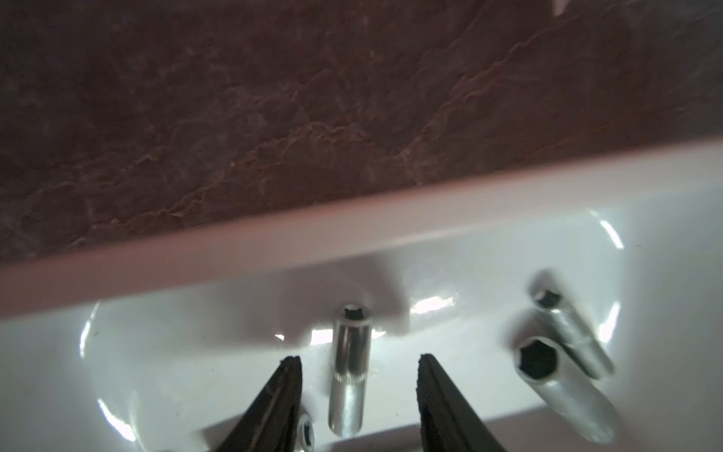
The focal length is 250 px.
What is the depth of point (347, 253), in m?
0.097
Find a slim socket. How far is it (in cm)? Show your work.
Location: (352, 332)
Opposite edges: (332, 369), (367, 372)
Size in pixels = √((367 − 332)² + (372 − 369)²) = 35 px
Actual size ≈ 1.3 cm
Distance from the camera = focal length × actual size ÷ size in pixels = 250 × 1.3 ÷ 35 = 9.3 cm
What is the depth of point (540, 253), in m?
0.104
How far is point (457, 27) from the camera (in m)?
0.085
